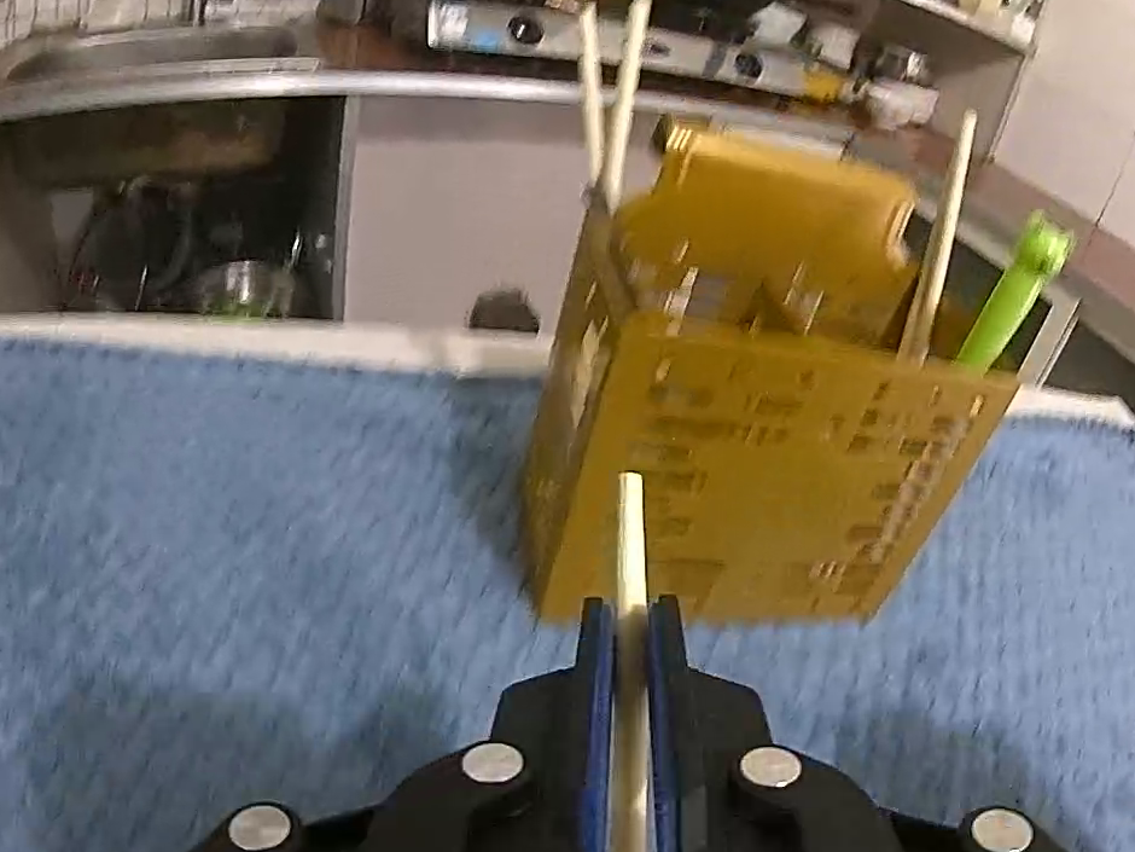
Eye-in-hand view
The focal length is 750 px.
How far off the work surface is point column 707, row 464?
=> 80mm.
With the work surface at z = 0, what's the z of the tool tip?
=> 117mm.
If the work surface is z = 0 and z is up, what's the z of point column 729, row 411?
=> 101mm.
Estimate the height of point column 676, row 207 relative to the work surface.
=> 135mm.
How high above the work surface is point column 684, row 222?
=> 129mm.
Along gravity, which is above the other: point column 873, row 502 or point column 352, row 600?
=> Point column 873, row 502.
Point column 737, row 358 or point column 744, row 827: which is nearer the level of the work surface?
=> Point column 737, row 358.
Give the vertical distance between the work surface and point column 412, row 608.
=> 0mm.
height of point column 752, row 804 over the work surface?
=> 150mm.
